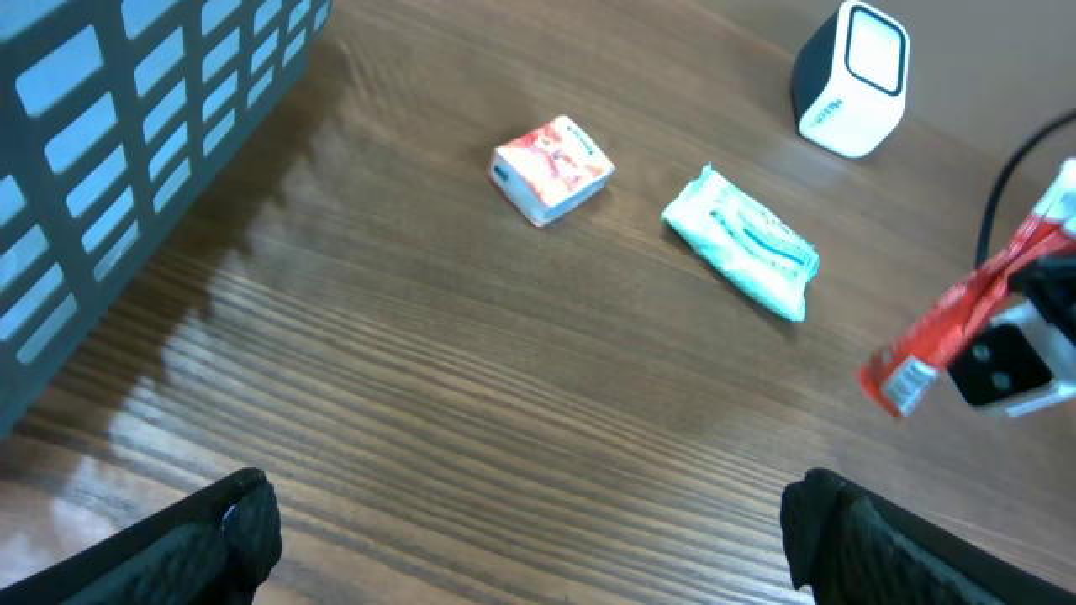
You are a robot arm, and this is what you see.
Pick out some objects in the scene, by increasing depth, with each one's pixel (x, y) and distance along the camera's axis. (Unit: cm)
1. gray plastic basket: [115, 115]; 16.5 cm
2. light blue packet: [738, 236]; 38.6 cm
3. white and black cube: [849, 79]; 50.1 cm

